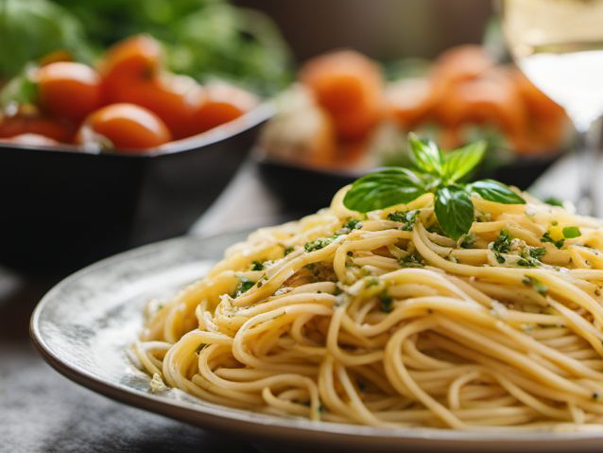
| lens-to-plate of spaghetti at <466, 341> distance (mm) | 709 |
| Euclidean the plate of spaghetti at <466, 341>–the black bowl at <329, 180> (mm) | 332 |
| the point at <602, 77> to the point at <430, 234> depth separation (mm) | 170 |
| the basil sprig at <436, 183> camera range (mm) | 757 |
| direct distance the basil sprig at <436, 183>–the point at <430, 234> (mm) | 21 |
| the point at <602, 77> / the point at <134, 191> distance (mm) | 202 |
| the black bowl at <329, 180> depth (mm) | 1029 |
